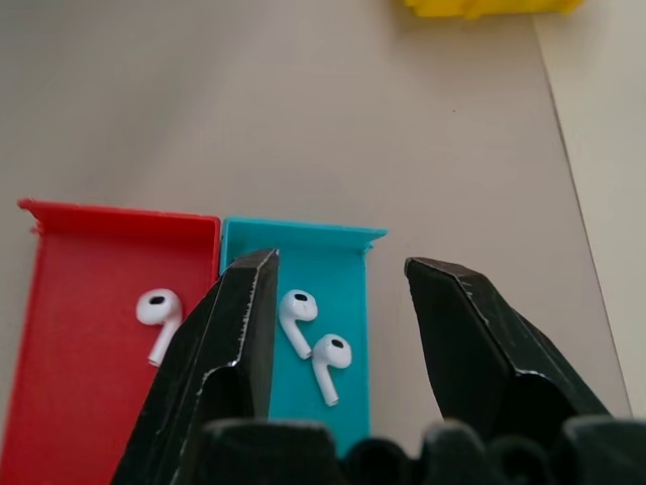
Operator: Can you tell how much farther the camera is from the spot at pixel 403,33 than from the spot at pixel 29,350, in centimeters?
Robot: 9.2 centimetres
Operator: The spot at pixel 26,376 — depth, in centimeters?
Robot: 15.3 centimetres
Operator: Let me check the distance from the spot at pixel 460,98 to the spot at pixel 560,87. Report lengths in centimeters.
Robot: 8.7 centimetres
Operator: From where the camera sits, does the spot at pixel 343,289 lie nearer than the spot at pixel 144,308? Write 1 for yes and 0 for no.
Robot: 0
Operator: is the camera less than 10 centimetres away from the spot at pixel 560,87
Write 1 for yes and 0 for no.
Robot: 0
